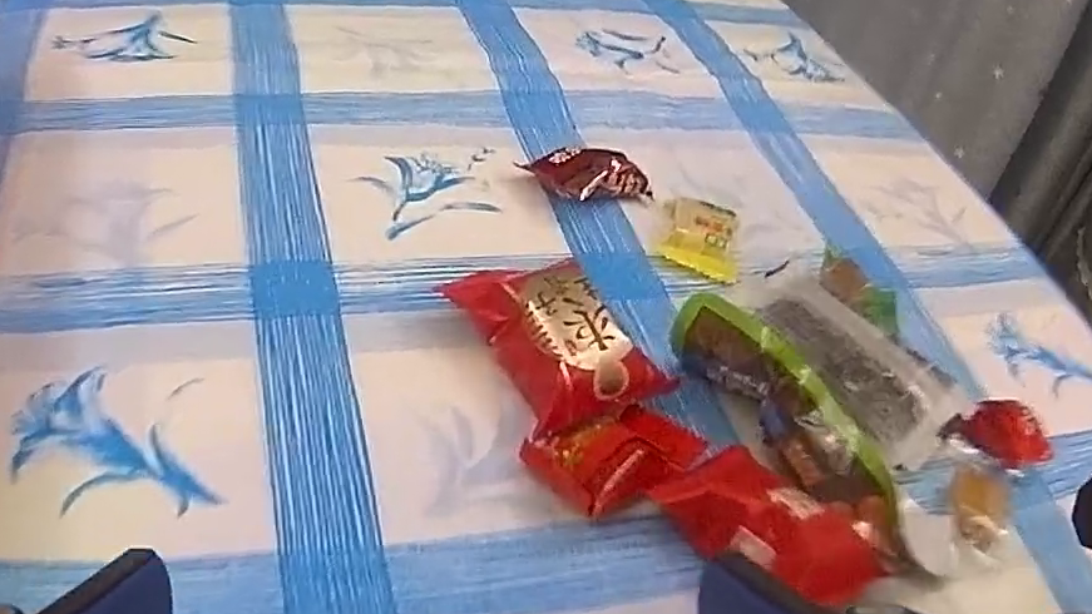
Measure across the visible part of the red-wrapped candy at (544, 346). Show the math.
Real size: about 3.5 cm
Endpoints: (507, 373), (605, 304)
Size in the image = sqrt((605 - 507)^2 + (373 - 304)^2) = 120 px
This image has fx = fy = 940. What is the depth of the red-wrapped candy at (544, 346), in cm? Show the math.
Depth = focal length * real size / size in the image = 940 * 3.5 / 120 = 27.4 cm
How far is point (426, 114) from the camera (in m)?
0.389
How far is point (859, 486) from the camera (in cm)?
24.4
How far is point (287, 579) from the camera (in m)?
0.227
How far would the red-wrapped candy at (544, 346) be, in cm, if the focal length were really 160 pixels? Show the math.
Depth = focal length * real size / size in the image = 160 * 3.5 / 120 = 4.7 cm
